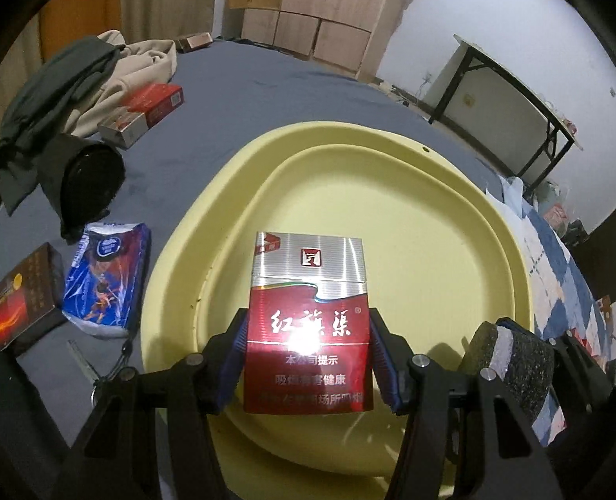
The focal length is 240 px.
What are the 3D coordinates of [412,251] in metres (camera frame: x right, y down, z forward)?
(0.072, 0.001, 0.155)

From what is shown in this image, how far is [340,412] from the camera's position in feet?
0.274

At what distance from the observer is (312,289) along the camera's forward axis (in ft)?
0.341

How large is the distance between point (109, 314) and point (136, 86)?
0.226 meters

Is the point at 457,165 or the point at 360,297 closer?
the point at 360,297

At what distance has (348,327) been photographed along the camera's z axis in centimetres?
9.9

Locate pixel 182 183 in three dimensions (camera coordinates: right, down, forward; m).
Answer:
(-0.087, -0.047, 0.147)

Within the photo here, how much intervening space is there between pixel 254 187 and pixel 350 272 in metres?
0.070

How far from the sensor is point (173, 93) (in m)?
0.167

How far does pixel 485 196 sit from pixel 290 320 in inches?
7.61

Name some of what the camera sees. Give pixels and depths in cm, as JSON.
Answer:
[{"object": "soft blue packet", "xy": [105, 285], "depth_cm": 9.5}, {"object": "yellow basin", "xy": [446, 213], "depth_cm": 17.2}, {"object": "gray blanket", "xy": [269, 96], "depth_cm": 21.3}]

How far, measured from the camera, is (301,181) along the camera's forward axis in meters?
0.154

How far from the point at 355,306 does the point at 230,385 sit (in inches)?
2.42

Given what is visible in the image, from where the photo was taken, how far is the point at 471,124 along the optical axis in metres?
1.322

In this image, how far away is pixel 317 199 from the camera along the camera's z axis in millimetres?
158

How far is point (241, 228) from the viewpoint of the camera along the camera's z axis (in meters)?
0.120

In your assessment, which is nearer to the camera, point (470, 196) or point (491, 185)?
point (470, 196)

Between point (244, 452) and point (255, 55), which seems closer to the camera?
point (244, 452)
